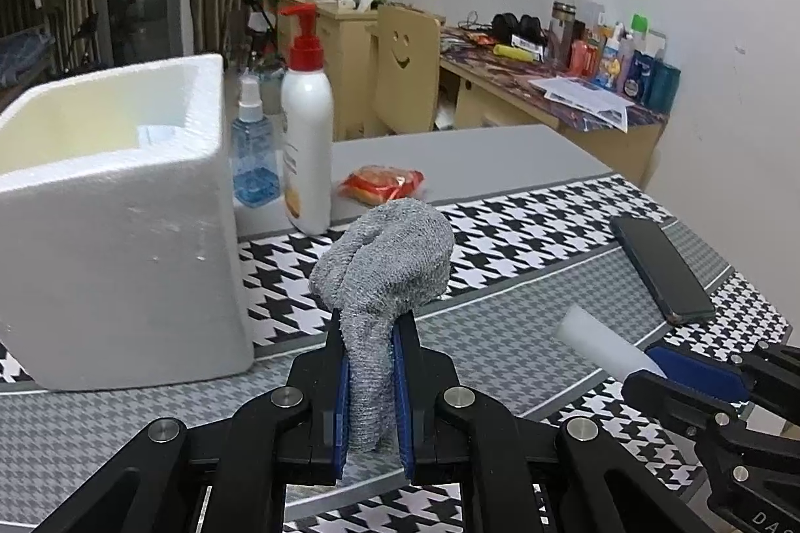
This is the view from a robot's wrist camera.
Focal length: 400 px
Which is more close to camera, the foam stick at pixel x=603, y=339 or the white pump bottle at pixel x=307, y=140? the foam stick
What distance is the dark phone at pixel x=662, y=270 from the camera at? 13.3 inches
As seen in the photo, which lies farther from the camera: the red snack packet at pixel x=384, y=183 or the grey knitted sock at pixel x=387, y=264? the red snack packet
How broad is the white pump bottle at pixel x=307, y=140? 1.5 inches
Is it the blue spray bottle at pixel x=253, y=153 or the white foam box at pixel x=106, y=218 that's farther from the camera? the blue spray bottle
